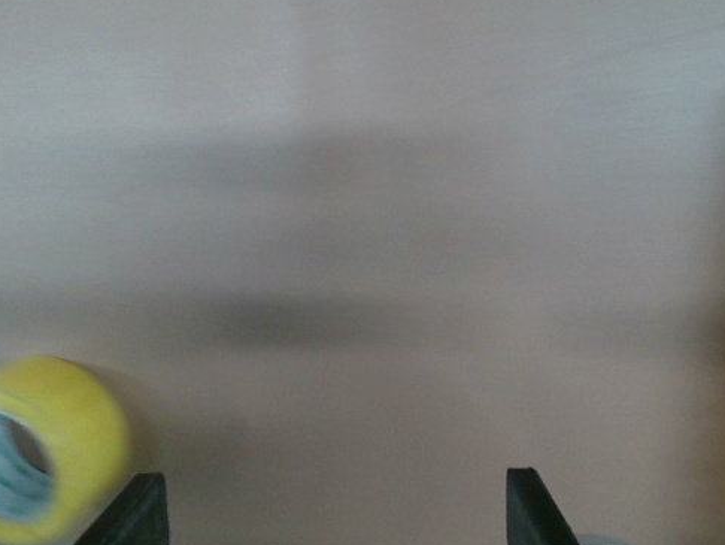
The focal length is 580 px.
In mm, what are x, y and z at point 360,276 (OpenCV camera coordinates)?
(-1, 3, 331)

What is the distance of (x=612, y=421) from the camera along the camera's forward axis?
318 millimetres

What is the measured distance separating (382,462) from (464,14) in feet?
0.847

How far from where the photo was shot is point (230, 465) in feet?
1.230

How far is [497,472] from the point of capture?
33.9cm

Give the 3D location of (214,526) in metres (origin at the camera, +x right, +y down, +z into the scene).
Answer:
(-0.099, 0.170, 0.388)

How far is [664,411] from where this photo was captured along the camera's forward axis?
31.0 centimetres

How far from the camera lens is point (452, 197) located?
0.311m

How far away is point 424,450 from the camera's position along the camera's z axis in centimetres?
34.6

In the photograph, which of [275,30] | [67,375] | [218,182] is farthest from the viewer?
[67,375]

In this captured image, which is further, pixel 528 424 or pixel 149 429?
pixel 149 429

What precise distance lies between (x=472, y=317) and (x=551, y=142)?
0.338ft

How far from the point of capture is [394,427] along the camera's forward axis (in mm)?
347

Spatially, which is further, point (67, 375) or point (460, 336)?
point (67, 375)

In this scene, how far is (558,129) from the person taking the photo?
0.959 feet

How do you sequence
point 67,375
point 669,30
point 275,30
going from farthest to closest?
point 67,375
point 275,30
point 669,30

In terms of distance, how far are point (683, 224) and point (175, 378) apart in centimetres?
30.8

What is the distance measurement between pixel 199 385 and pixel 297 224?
0.408ft

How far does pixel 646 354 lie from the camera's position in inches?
12.05

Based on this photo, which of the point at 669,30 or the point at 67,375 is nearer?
the point at 669,30

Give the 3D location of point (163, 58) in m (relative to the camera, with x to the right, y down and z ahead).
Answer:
(-0.112, -0.121, 0.327)

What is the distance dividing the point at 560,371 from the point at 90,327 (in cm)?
29.1

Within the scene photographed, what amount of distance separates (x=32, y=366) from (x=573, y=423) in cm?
32.7
